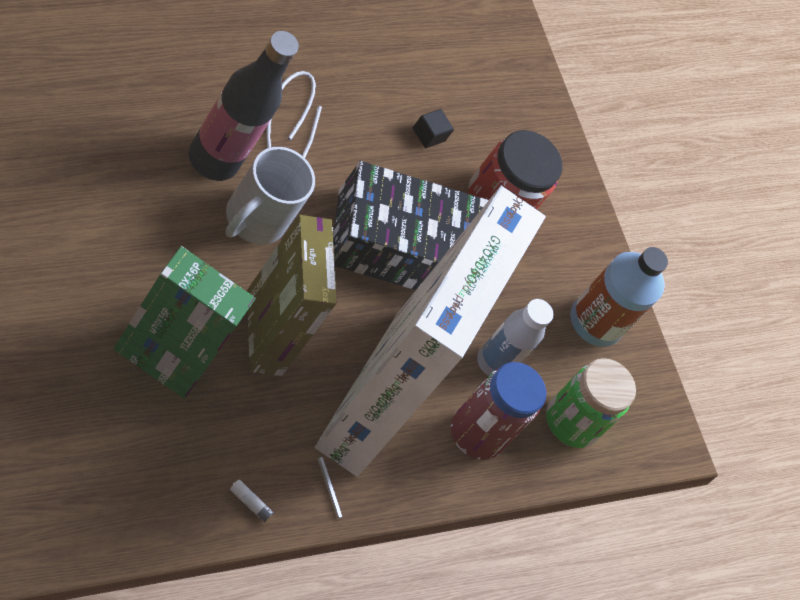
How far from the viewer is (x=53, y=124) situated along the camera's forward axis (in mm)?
2764

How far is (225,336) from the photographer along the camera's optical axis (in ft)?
8.368

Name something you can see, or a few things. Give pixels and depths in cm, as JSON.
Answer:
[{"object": "box", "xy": [183, 322], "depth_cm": 256.7}, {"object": "mug", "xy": [269, 196], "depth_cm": 271.4}]

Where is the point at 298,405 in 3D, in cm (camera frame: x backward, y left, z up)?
(-271.4, 10.7, -11.2)

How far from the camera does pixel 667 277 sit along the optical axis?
13.097 ft

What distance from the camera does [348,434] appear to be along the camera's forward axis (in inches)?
104.34

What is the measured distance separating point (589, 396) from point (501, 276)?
26.3cm

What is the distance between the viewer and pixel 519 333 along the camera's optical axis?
2.752 m

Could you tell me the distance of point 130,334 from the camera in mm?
2626

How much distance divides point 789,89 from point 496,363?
5.355 feet

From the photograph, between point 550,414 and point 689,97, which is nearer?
point 550,414

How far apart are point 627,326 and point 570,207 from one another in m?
0.188

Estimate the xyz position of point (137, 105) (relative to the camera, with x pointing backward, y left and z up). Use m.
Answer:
(-2.817, 0.288, 0.214)

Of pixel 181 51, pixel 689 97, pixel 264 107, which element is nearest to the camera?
pixel 264 107

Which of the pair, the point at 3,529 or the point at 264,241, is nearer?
the point at 3,529

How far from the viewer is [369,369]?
266.6 cm

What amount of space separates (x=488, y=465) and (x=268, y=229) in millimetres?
348

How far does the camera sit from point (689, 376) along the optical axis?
391.6 centimetres
